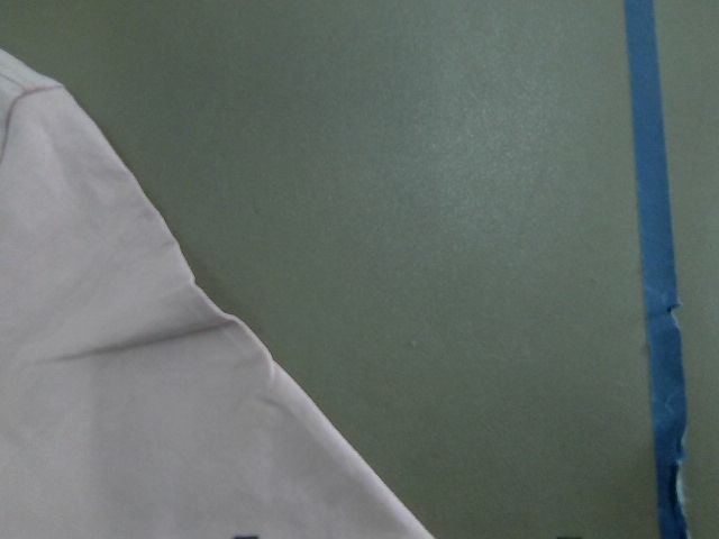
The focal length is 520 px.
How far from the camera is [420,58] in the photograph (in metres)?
0.18

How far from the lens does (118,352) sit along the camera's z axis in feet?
0.54

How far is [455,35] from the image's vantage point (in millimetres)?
186

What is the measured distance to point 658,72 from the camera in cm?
17.8

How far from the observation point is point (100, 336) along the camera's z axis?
165 mm

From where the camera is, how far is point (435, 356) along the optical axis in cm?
16.0

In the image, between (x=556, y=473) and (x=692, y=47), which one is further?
(x=692, y=47)

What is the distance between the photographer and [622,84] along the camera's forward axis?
178 millimetres

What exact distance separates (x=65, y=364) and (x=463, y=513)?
130 mm

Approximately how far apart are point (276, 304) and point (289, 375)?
0.02 metres

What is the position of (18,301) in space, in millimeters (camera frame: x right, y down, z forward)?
(-112, 11, 169)

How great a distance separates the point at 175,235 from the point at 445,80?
0.349 feet

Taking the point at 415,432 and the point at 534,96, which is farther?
the point at 534,96

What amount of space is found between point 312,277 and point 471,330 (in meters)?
0.05

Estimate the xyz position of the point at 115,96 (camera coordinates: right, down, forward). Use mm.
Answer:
(-88, -61, 185)

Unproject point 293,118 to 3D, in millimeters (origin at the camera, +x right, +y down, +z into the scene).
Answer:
(-23, -52, 180)

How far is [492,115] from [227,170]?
0.303ft

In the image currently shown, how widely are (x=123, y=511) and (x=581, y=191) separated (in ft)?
0.57

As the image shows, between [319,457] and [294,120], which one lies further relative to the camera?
[294,120]

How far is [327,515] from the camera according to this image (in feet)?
0.49

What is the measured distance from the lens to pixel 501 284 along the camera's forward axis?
16.4 cm
